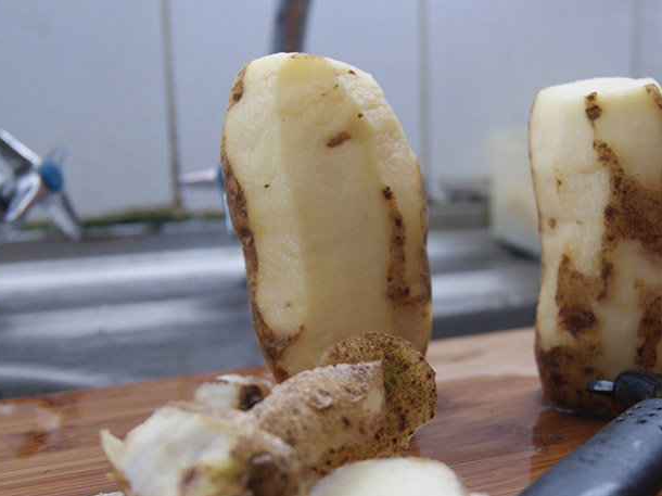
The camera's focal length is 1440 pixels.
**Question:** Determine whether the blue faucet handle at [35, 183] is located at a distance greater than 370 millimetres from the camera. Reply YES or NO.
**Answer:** YES

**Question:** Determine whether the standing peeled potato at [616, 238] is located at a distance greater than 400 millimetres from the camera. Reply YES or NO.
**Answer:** YES

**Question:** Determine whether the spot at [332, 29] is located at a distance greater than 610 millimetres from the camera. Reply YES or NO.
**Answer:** YES

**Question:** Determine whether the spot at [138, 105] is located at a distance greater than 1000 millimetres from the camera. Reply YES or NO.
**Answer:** NO

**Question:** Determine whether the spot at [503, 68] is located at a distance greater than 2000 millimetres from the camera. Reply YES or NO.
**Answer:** NO

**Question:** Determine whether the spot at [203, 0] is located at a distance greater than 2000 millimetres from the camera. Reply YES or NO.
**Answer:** NO

